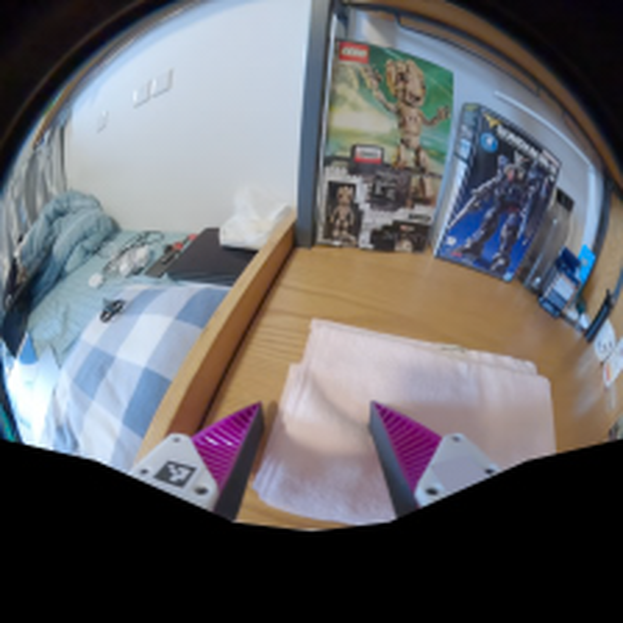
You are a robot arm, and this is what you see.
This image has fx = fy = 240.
### How far back from the lens is point (198,154)? Tell me briefly.
The z-distance from the camera to point (198,154) is 0.495 m.

### how far away is point (312,351) from the camera in this shot
Tell me briefly.
Measured from the camera, point (312,351) is 0.247 m away.

### Does point (146,362) lie beyond 0.2 m of the camera? Write 1 for yes and 0 for no.
1

